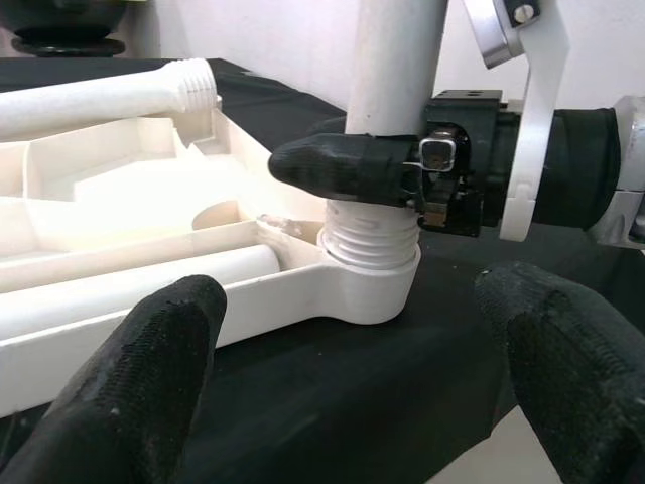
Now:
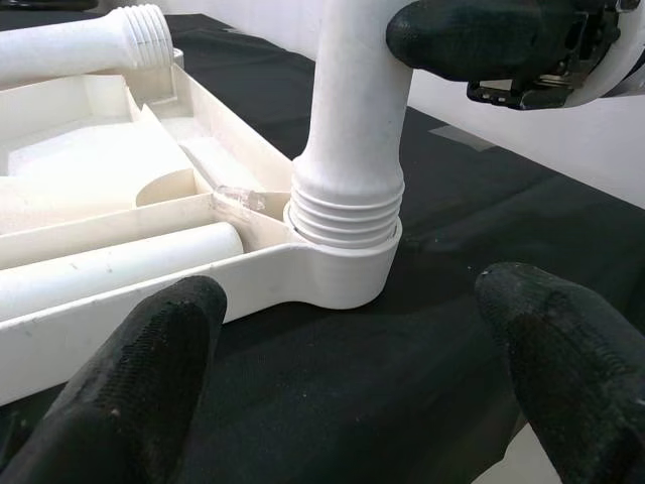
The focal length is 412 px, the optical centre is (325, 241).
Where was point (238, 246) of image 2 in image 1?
[275, 266]
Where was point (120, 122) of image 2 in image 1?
[166, 158]
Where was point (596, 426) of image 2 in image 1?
on the gripper
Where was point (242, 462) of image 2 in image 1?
[278, 451]
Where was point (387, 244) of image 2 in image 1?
[407, 267]
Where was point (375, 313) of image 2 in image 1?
[396, 330]
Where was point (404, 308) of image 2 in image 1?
[423, 327]
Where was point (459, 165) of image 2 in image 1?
hidden
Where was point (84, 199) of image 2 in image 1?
[141, 223]
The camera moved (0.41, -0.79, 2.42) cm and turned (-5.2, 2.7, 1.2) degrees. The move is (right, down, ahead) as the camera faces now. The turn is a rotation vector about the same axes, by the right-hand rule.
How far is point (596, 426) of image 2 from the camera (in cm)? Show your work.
Same point in image 1: it moves with the camera, so can't triangulate
Depth ≈ 6.2 cm
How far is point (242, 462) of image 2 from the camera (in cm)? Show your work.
Same point in image 1: (278, 451)
Lens distortion: small
Corrected for the turn = (278, 451) rotated by (5.2, -2.7, -1.2) degrees = (264, 408)
Disparity in y = 408 - 462 = -54 px
Pixels from centre = 408 - 241 = 167 px
Depth = (focal length × move down - pixels from centre × move ahead) / disparity = (412 × (-0.79) - 167 × 2.42) / (-54) = (-325.48 - 404.14) / (-54) = -729.62 / (-54) = 13.5 cm
